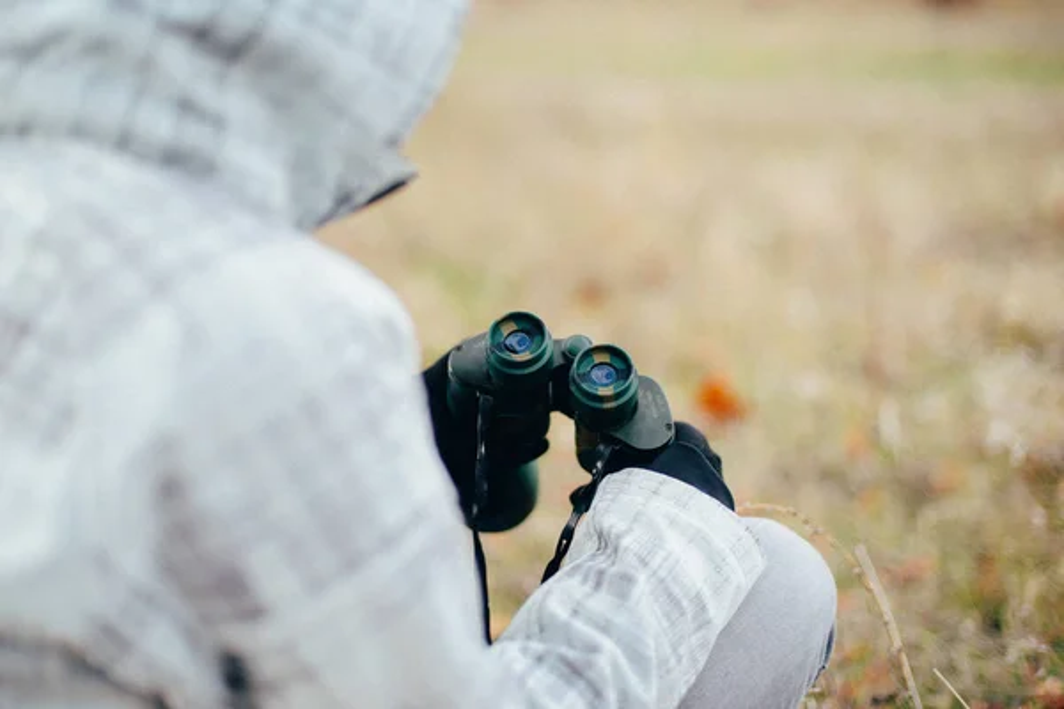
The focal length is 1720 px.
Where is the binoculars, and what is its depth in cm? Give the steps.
Location: (529, 399)
Opposite edges: (456, 415), (660, 387)
Size in pixels = √((660 − 456)² + (415 − 387)²) = 206 px
Actual size ≈ 16.5 cm
Distance from the camera = focal length × actual size / size in pixels = 1720 × 16.5 / 206 = 137.8 cm
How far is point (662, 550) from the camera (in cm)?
117.4
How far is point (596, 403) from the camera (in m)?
1.314
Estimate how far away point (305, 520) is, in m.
0.991
